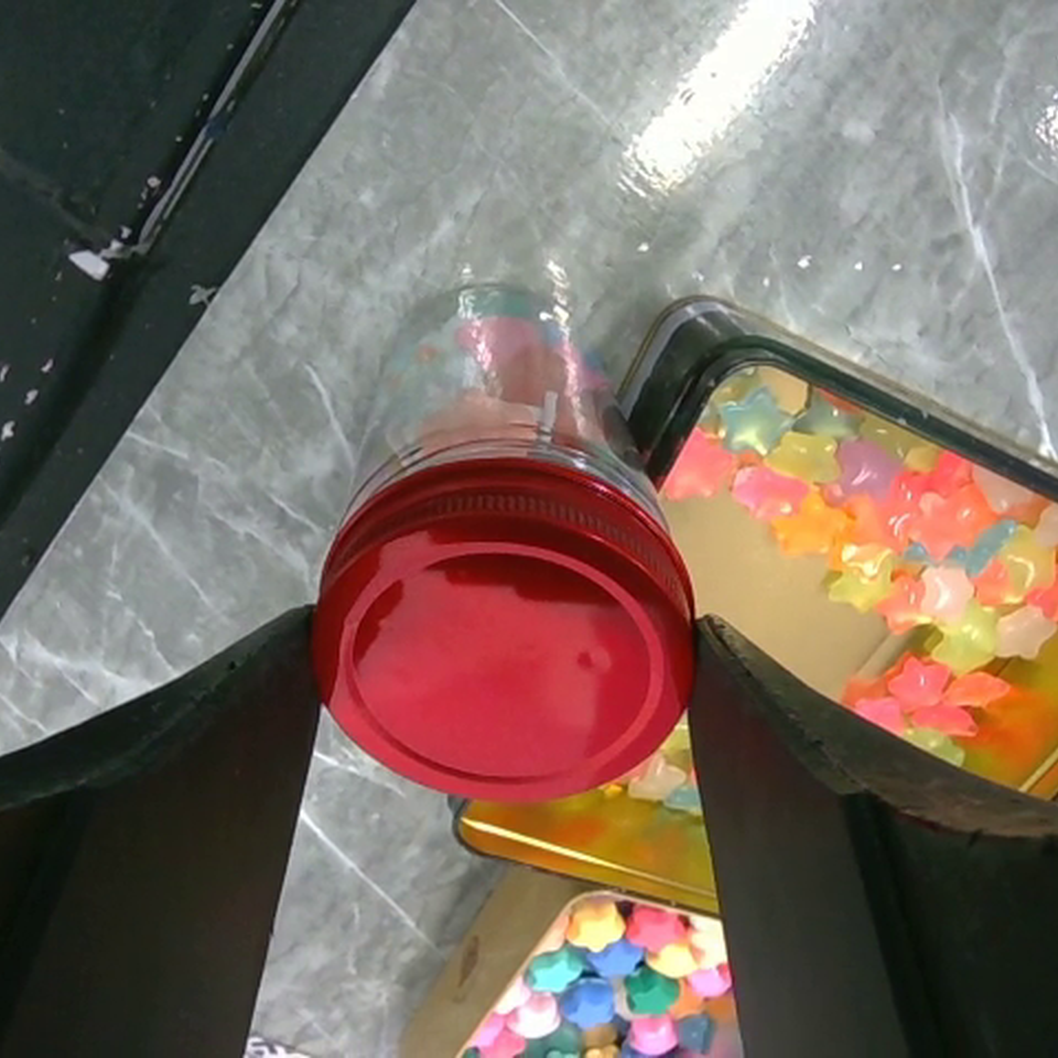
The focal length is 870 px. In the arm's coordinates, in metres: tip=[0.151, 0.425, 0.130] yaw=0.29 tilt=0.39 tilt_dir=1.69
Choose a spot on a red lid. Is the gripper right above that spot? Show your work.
Red lid: at (503, 618)
Spot straight below the gripper: (501, 632)
Offset right in the image ≈ 0.001 m
Offset up in the image ≈ 0.009 m
Image right, in the arm's axes = (cos(yaw), sin(yaw)) = (cos(0.29), sin(0.29)) = (0.958, 0.286)
Image up, in the arm's axes = (-sin(yaw), cos(yaw)) = (-0.286, 0.958)
Move = offset right × image right + offset up × image up = 0.001 × (0.958, 0.286) + 0.009 × (-0.286, 0.958) = (-0.002, 0.009) m
Target = tip + move = (0.151, 0.425) + (-0.002, 0.009) = (0.149, 0.434) m
Length of the move = √((-0.002)² + 0.009²) = 0.009 m
Lined up (within 0.02 m)? 0.009 < 0.02, so yes
